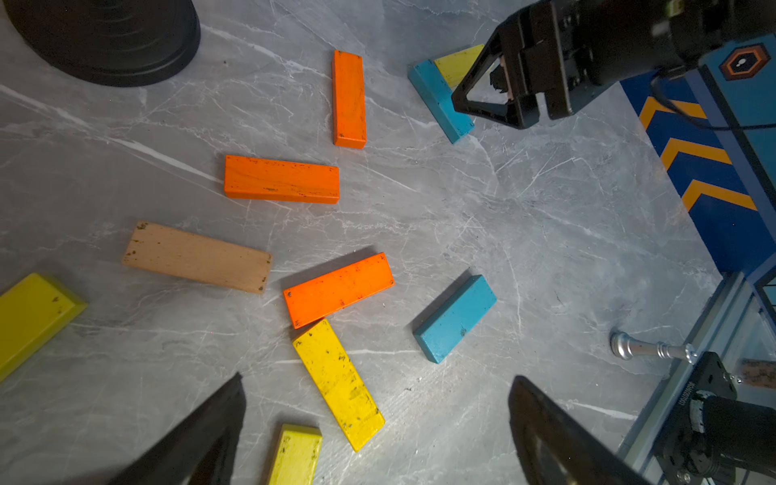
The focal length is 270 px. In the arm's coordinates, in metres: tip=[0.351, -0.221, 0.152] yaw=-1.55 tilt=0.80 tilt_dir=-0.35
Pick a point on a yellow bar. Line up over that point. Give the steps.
Yellow bar: at (324, 357)
Where the gripper would land: (323, 350)
Error right in the image ~ 0.001 m
Error up in the image ~ -0.005 m
Image right, in the arm's axes = (cos(yaw), sin(yaw)) = (cos(-1.55), sin(-1.55)) = (0.021, -1.000)
Image up, in the arm's axes = (-sin(yaw), cos(yaw)) = (1.000, 0.021)
Move = error right * image right + error up * image up = 0.001 * (0.021, -1.000) + (-0.005) * (1.000, 0.021) = (-0.005, -0.001) m
Goal = tip + move = (0.351, -0.221) + (-0.005, -0.001) = (0.346, -0.222) m
Distance to move = sqrt((-0.005)**2 + (-0.001)**2) = 0.005 m
Already lined up (within 0.02 m)? 0.005 < 0.02, so yes
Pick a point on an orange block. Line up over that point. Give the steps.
Orange block: at (262, 179)
Where the gripper would land: (323, 350)
Error right in the image ~ -0.054 m
Error up in the image ~ 0.123 m
Image right, in the arm's axes = (cos(yaw), sin(yaw)) = (cos(-1.55), sin(-1.55)) = (0.021, -1.000)
Image up, in the arm's axes = (-sin(yaw), cos(yaw)) = (1.000, 0.021)
Move = error right * image right + error up * image up = -0.054 * (0.021, -1.000) + 0.123 * (1.000, 0.021) = (0.122, 0.057) m
Goal = tip + move = (0.351, -0.221) + (0.122, 0.057) = (0.473, -0.164) m
Distance to move = sqrt(0.122**2 + 0.057**2) = 0.135 m
Already lined up (within 0.02 m)? 0.135 >= 0.02, so no
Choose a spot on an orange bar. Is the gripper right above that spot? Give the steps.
Orange bar: at (332, 292)
Where the gripper would land: (323, 350)
Error right in the image ~ 0.005 m
Error up in the image ~ 0.042 m
Image right, in the arm's axes = (cos(yaw), sin(yaw)) = (cos(-1.55), sin(-1.55)) = (0.021, -1.000)
Image up, in the arm's axes = (-sin(yaw), cos(yaw)) = (1.000, 0.021)
Move = error right * image right + error up * image up = 0.005 * (0.021, -1.000) + 0.042 * (1.000, 0.021) = (0.042, -0.004) m
Goal = tip + move = (0.351, -0.221) + (0.042, -0.004) = (0.393, -0.225) m
Distance to move = sqrt(0.042**2 + (-0.004)**2) = 0.042 m
Lined up (within 0.02 m)? 0.042 >= 0.02, so no
